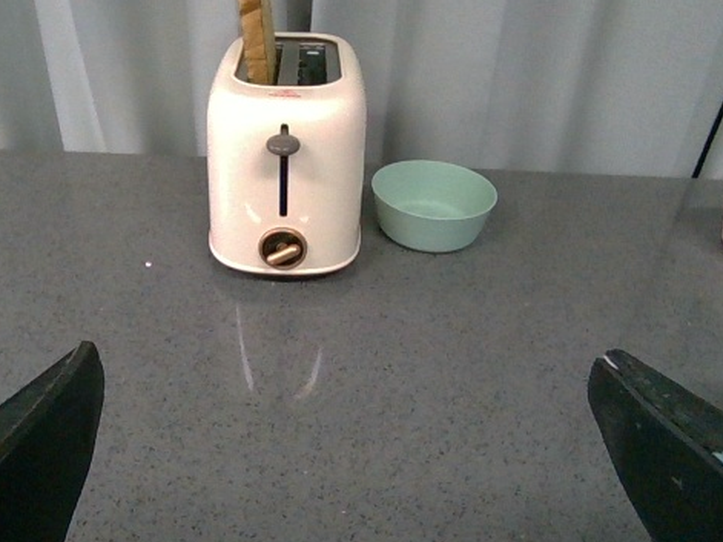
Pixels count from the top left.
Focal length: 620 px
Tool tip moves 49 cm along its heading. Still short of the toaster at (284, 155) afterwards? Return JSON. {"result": false}
